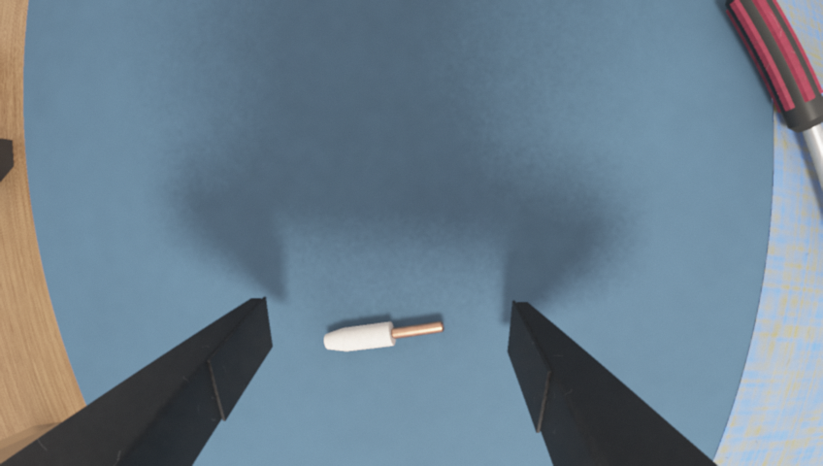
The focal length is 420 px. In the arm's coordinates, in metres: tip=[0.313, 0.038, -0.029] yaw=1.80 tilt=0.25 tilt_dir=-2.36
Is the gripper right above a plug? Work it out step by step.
Plug: pixel (377, 335)
Spot straight below the gripper: (399, 312)
Offset right in the picture ≈ -0.006 m
Offset up in the picture ≈ -0.007 m
Picture right, in the arm's axes = (cos(yaw), sin(yaw)) = (cos(1.80), sin(1.80)) = (-0.227, 0.974)
Picture up, in the arm's axes = (-sin(yaw), cos(yaw)) = (-0.974, -0.227)
Move = offset right × picture right + offset up × picture up = -0.006 × (-0.227, 0.974) + (-0.007) × (-0.974, -0.227) = (0.008, -0.004) m
New position = tip + move = (0.313, 0.038) + (0.008, -0.004) = (0.321, 0.034) m
Distance to move = √(0.008² + (-0.004)²) = 0.009 m
Lined up (within 0.02 m)? 0.009 < 0.02, so yes
